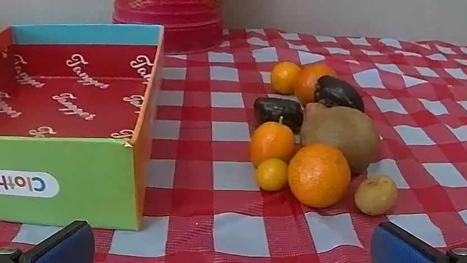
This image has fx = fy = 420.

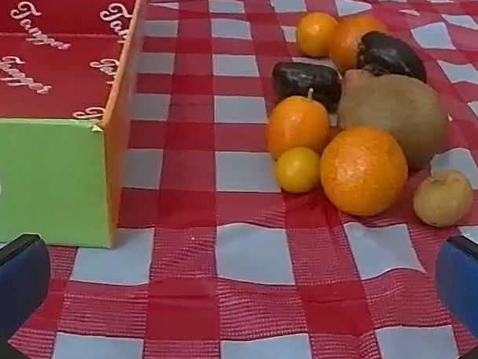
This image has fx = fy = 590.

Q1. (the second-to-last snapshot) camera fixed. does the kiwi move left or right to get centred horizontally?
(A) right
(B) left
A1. B

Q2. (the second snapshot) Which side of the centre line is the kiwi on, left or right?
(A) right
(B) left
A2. A

